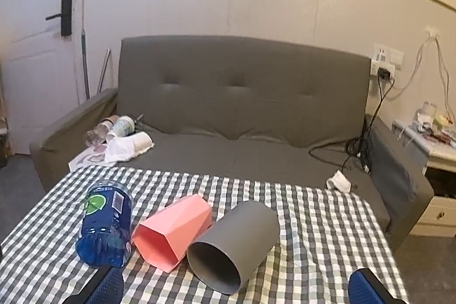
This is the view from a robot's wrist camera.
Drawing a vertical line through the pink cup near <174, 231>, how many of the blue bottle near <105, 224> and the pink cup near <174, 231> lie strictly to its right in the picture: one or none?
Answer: none
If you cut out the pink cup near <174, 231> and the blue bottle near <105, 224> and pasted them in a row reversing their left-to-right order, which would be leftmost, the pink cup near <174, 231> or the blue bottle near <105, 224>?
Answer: the pink cup
